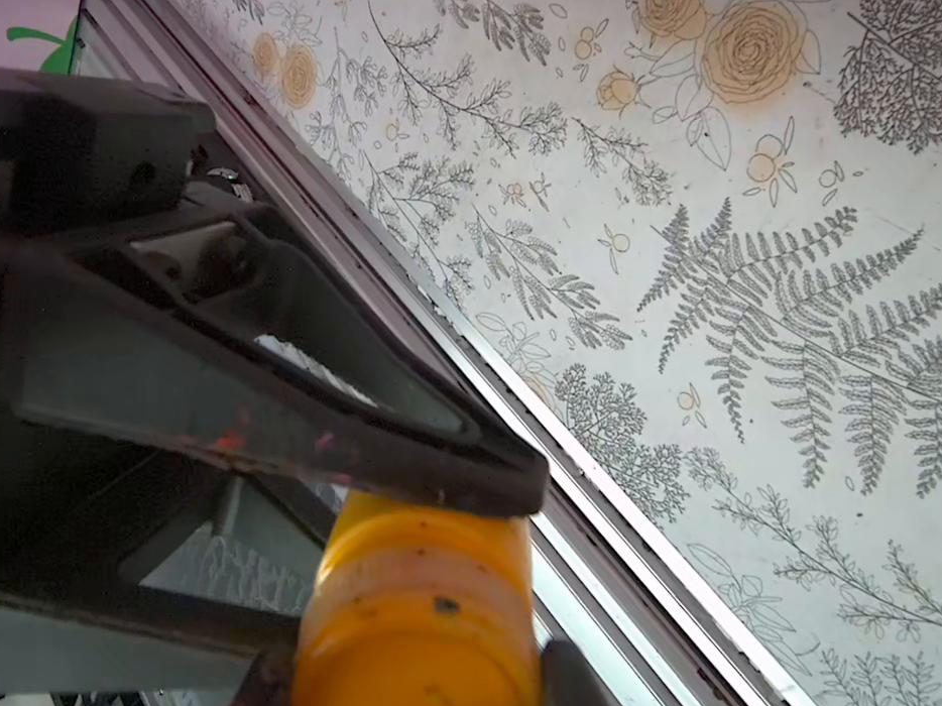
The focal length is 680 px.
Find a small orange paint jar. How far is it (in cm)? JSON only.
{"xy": [414, 698], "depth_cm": 7.8}
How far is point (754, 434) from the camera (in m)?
0.290
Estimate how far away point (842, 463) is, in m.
0.269
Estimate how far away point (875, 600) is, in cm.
26.6
